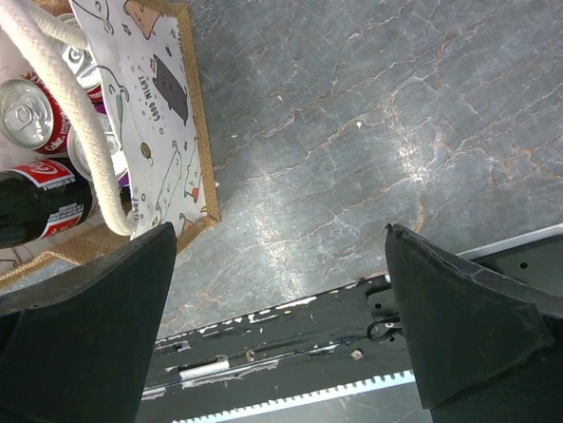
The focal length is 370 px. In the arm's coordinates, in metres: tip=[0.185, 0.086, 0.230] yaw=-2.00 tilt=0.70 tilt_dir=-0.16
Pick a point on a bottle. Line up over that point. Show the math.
Bottle: at (35, 200)
Spot straight below the gripper: (329, 164)
Error right in the picture ≈ -0.194 m
Error up in the picture ≈ -0.011 m
Picture right, in the arm's axes = (cos(yaw), sin(yaw)) = (cos(-2.00), sin(-2.00)) = (-0.416, -0.909)
Picture up, in the arm's axes = (-sin(yaw), cos(yaw)) = (0.909, -0.416)
Move = error right × picture right + error up × picture up = -0.194 × (-0.416, -0.909) + (-0.011) × (0.909, -0.416) = (0.071, 0.181) m
Target = tip + move = (0.185, 0.086) + (0.071, 0.181) = (0.256, 0.267) m
Distance to move = √(0.071² + 0.181²) = 0.194 m
Lined up to begin with (within 0.02 m)? 0.194 ≥ 0.02, so no
